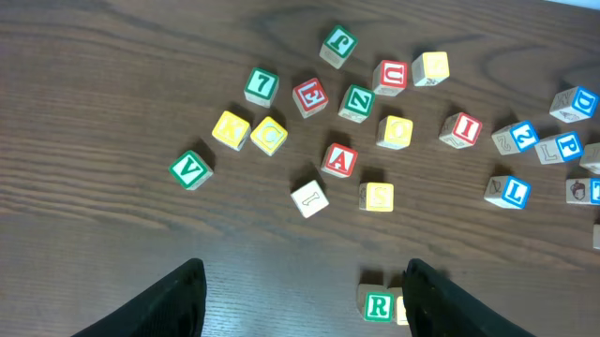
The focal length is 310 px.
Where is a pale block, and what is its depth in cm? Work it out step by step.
Location: (309, 197)
Opposite edges: (297, 207), (322, 192)
Apparent size = sqrt((322 - 297)**2 + (207 - 192)**2) = 29 px
True size ~ 3.1 cm
Depth = focal length * true size / apparent size = 310 * 3.1 / 29 = 33.1 cm
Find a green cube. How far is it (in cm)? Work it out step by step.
Location: (359, 97)
Opposite edges: (343, 99), (371, 108)
Apparent size = sqrt((371 - 343)**2 + (108 - 99)**2) = 29 px
True size ~ 3.2 cm
Depth = focal length * true size / apparent size = 310 * 3.2 / 29 = 34.2 cm
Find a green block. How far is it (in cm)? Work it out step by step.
Location: (380, 300)
Opposite edges: (365, 307), (393, 307)
Apparent size = 393 - 365 = 28 px
True size ~ 3.0 cm
Depth = focal length * true size / apparent size = 310 * 3.0 / 28 = 33.2 cm
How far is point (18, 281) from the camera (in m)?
0.315
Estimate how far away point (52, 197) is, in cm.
32.5
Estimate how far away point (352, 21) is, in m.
0.376
